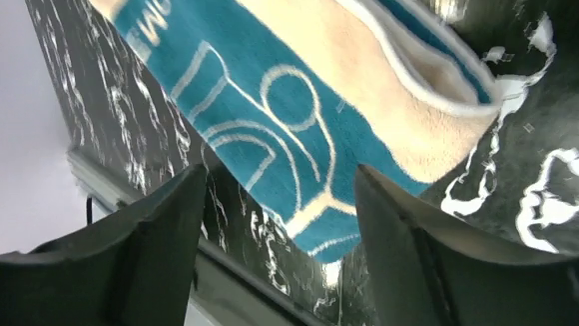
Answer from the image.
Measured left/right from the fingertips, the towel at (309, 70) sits 1.8 cm right.
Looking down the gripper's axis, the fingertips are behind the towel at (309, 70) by 9.3 cm.
